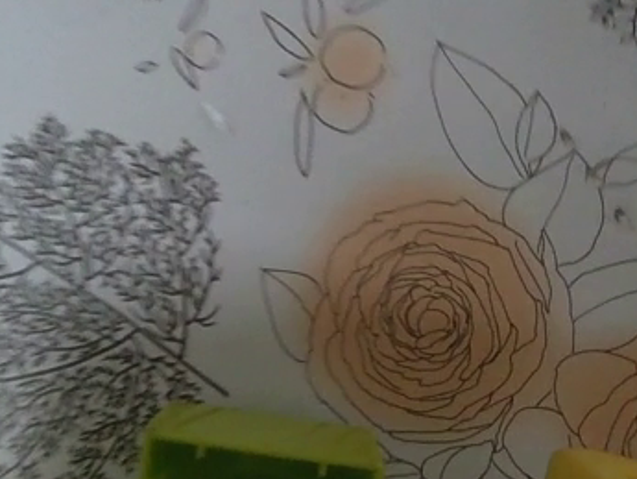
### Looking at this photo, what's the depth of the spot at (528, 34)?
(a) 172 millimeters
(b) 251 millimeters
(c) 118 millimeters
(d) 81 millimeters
(c) 118 millimeters

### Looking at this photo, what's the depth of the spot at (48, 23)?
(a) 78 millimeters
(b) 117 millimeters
(b) 117 millimeters

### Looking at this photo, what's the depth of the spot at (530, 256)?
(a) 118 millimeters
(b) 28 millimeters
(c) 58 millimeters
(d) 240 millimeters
(a) 118 millimeters

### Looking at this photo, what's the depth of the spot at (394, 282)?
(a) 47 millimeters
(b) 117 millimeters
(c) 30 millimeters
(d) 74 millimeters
(b) 117 millimeters

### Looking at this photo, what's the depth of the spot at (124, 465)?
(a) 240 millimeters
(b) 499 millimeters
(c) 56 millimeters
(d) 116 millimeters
(d) 116 millimeters

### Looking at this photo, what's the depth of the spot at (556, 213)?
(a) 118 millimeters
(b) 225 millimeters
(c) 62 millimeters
(a) 118 millimeters

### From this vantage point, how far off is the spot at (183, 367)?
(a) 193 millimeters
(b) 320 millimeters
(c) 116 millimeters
(c) 116 millimeters

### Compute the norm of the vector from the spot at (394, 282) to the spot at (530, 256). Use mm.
22 millimeters.

